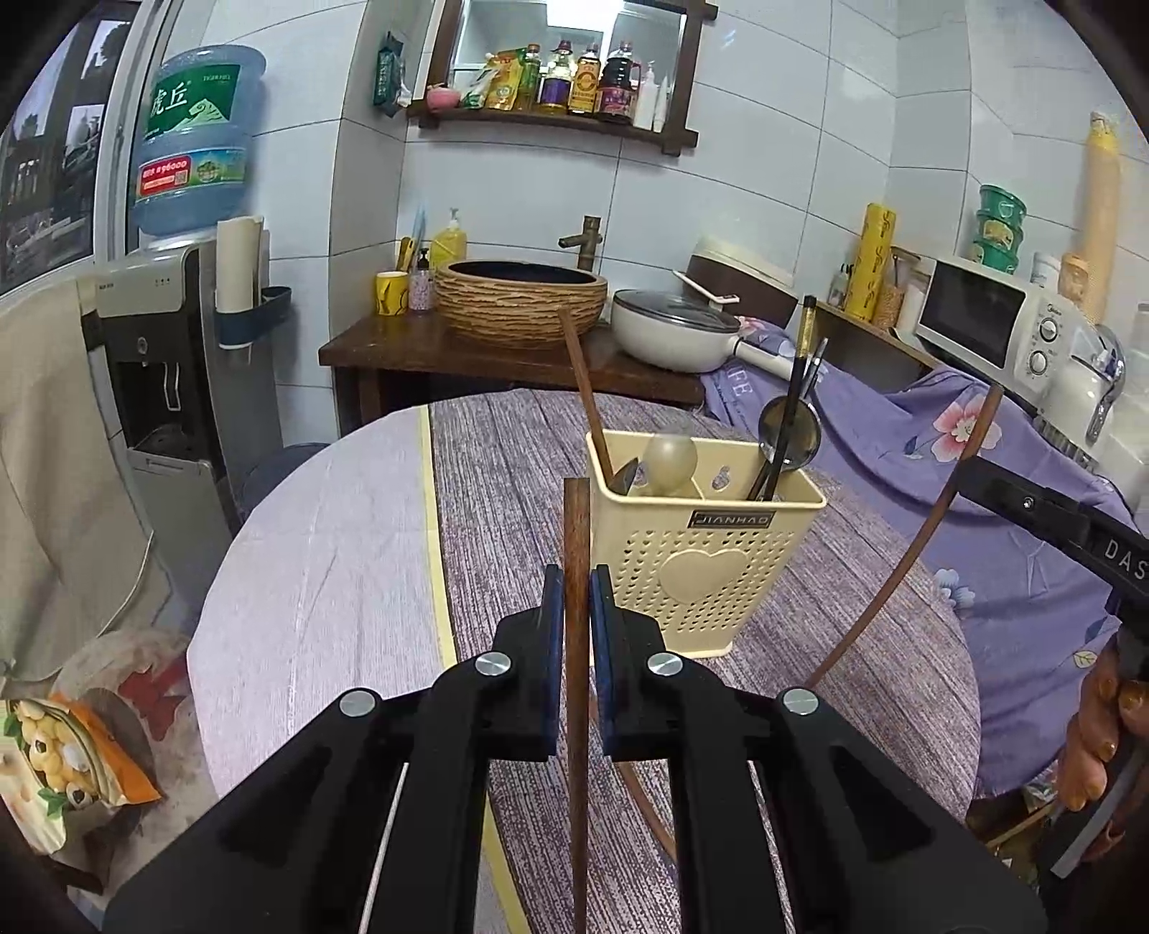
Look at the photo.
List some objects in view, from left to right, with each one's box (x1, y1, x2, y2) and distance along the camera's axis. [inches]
yellow cup: [376, 272, 409, 316], 38.3 in
brown woven basin: [435, 260, 607, 348], 30.7 in
cream plastic utensil basket: [586, 431, 826, 657], 9.6 in
white pan with lid: [611, 290, 792, 380], 31.9 in
black ladle: [758, 338, 828, 473], 10.0 in

